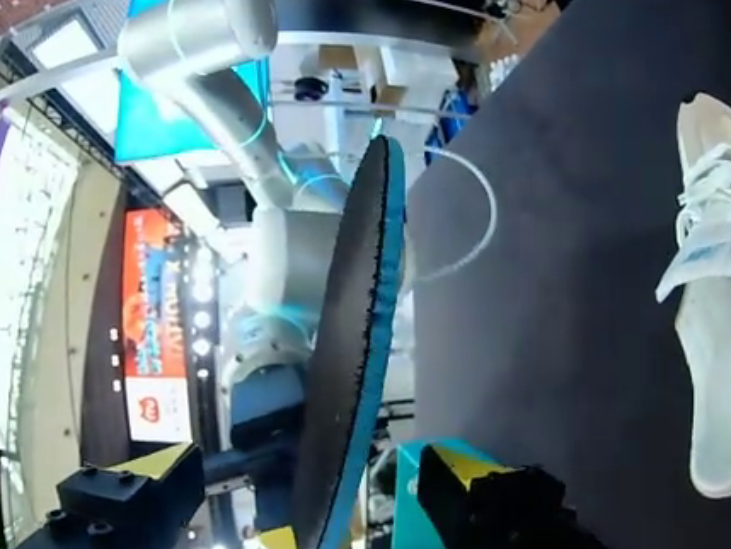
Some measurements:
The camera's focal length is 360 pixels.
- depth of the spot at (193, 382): 5.85 m
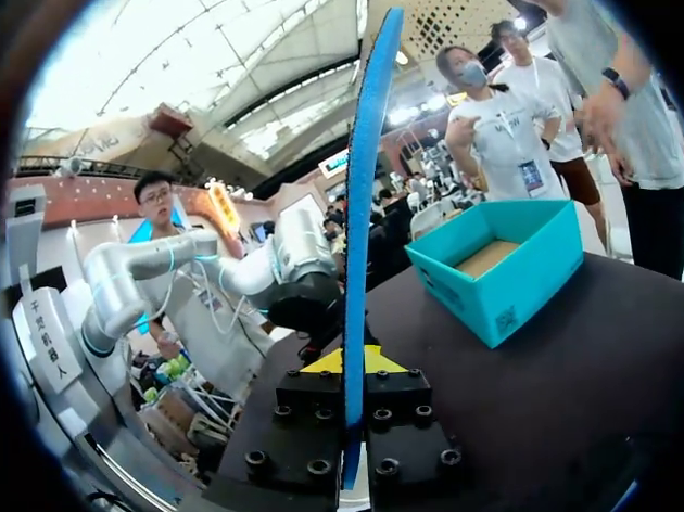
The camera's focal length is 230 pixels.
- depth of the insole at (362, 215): 0.06 m
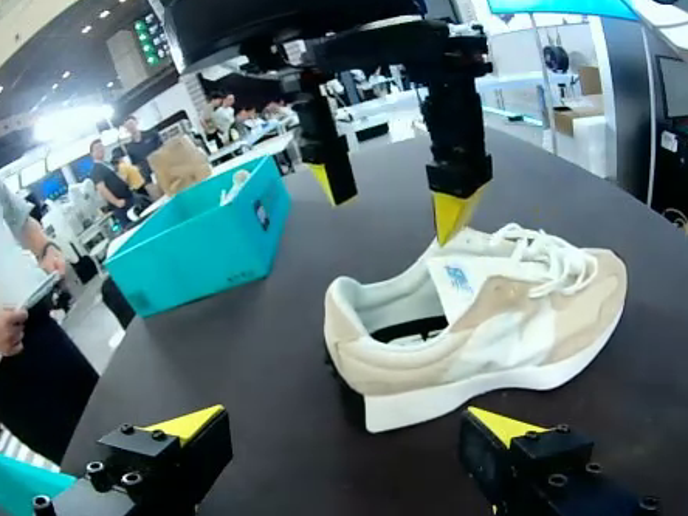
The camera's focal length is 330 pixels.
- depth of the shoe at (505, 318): 0.20 m
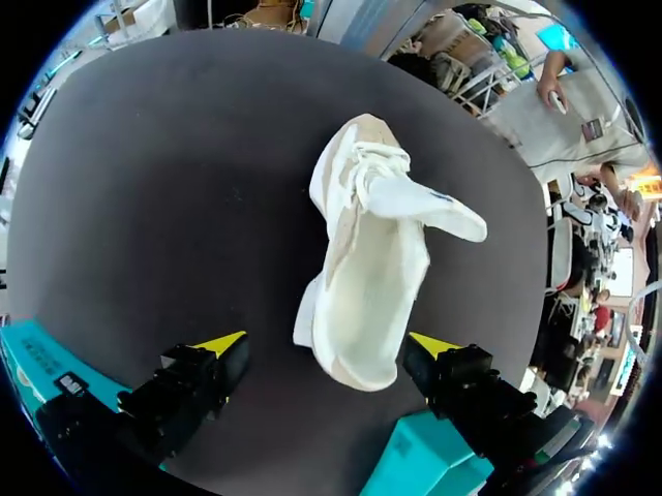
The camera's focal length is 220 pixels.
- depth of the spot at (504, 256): 0.36 m
